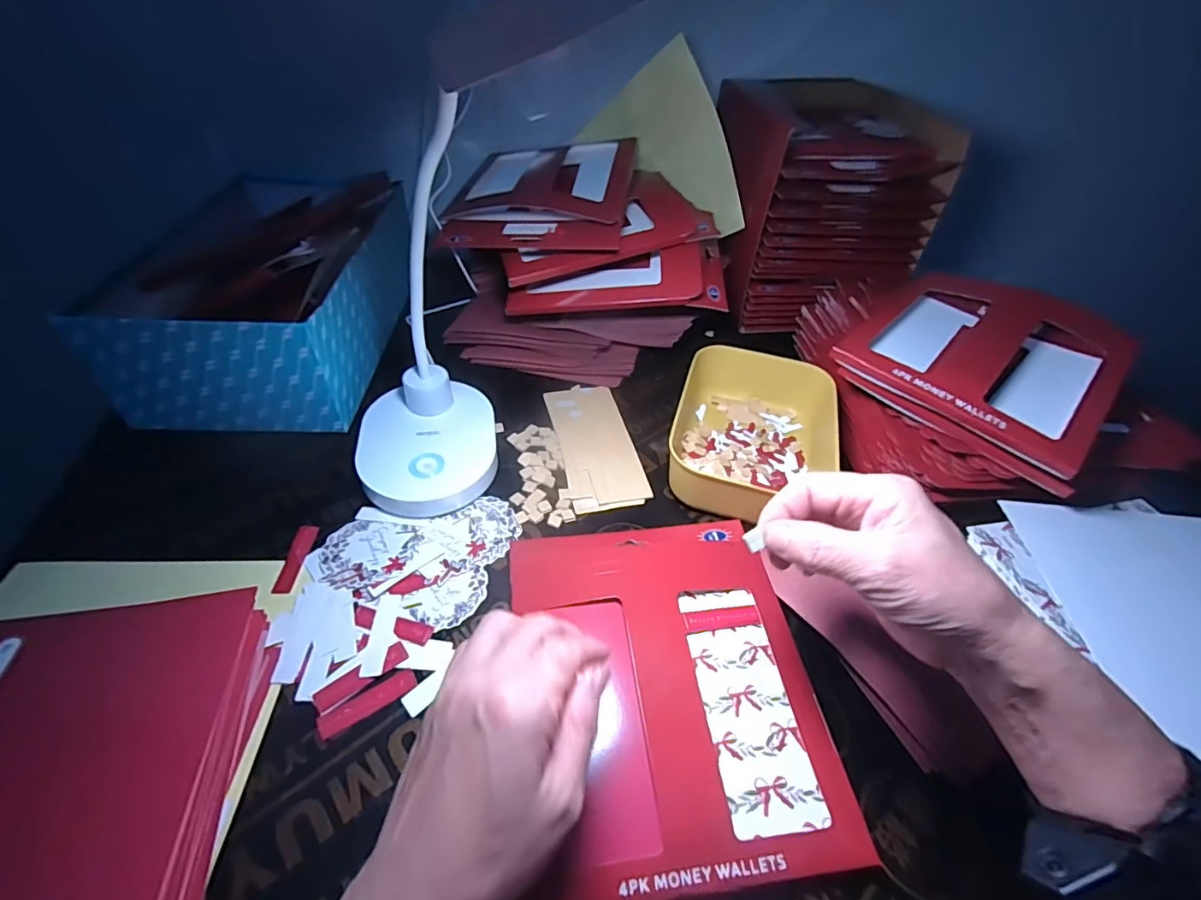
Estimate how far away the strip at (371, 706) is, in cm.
33.4
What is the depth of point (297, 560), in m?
0.40
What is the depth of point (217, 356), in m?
0.49
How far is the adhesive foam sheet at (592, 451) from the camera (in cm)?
51.3
